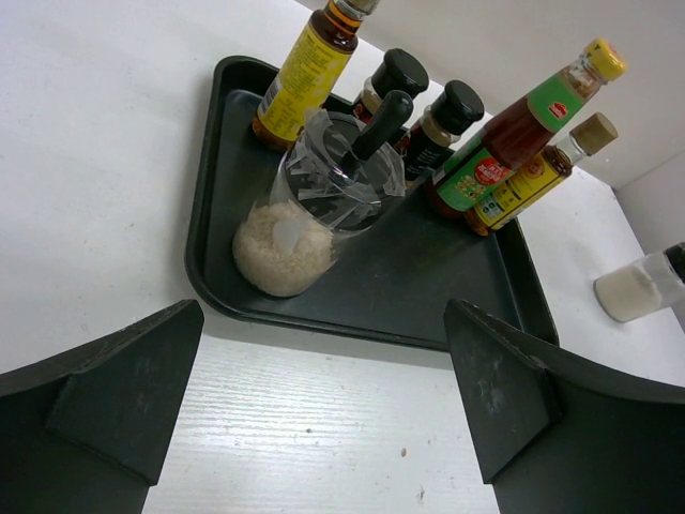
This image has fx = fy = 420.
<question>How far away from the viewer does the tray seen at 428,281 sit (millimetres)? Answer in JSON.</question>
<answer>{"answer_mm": 367}</answer>
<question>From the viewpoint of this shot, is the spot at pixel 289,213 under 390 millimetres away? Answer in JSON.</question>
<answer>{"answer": true}</answer>
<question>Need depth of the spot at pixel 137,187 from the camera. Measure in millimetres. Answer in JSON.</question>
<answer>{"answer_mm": 265}</answer>
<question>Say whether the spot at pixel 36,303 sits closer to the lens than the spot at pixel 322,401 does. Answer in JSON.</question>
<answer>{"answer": true}</answer>
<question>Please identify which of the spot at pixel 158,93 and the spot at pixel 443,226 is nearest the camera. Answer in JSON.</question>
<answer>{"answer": "spot at pixel 158,93"}</answer>
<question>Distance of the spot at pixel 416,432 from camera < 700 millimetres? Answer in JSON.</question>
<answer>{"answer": true}</answer>
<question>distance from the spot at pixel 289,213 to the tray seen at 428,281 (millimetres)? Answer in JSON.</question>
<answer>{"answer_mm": 186}</answer>
